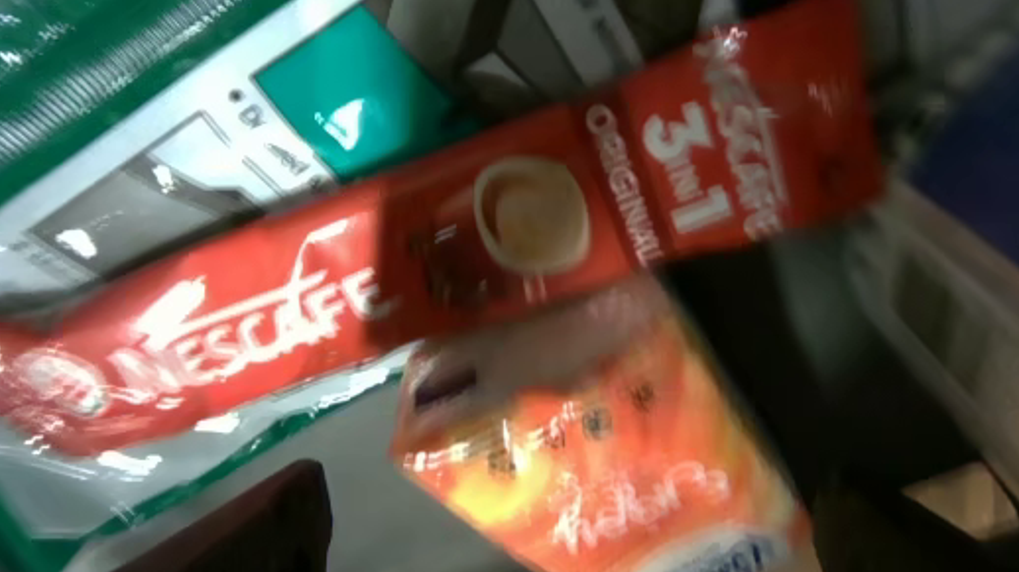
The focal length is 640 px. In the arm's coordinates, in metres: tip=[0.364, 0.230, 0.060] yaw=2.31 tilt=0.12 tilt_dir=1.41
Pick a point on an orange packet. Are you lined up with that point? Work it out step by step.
Orange packet: at (599, 464)
Going straight down, the gripper lands at: (562, 465)
Offset right in the image ~ 0.005 m
Offset up in the image ~ 0.000 m
Image right, in the arm's axes = (cos(yaw), sin(yaw)) = (cos(2.31), sin(2.31)) = (-0.674, 0.739)
Image up, in the arm's axes = (-sin(yaw), cos(yaw)) = (-0.739, -0.674)
Move = offset right * image right + offset up * image up = 0.005 * (-0.674, 0.739) + 0.000 * (-0.739, -0.674) = (-0.003, 0.004) m
New position = tip + move = (0.364, 0.230) + (-0.003, 0.004) = (0.361, 0.234) m
Distance to move = sqrt((-0.003)**2 + 0.004**2) = 0.005 m
Lined up (within 0.02 m)? 0.005 < 0.02, so yes
